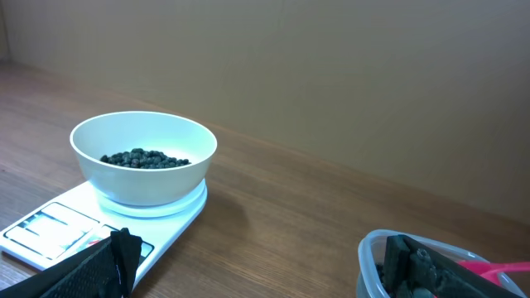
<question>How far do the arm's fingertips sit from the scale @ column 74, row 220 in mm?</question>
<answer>291 millimeters</answer>
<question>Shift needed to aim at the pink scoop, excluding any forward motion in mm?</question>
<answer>Right by 196 millimeters; down by 122 millimeters</answer>
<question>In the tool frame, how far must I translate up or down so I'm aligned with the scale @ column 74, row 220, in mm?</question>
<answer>Down by 123 millimeters</answer>
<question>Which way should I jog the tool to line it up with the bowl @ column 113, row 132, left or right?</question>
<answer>Left</answer>
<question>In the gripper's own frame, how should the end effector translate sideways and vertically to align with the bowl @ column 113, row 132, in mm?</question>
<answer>Left by 208 millimeters; down by 62 millimeters</answer>
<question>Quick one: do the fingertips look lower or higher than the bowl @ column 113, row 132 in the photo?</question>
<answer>Lower</answer>
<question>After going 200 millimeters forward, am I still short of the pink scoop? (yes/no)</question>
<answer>No</answer>
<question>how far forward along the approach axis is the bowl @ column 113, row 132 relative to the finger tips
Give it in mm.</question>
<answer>272 millimeters</answer>
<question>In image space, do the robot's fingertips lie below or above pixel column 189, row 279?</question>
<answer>Above</answer>
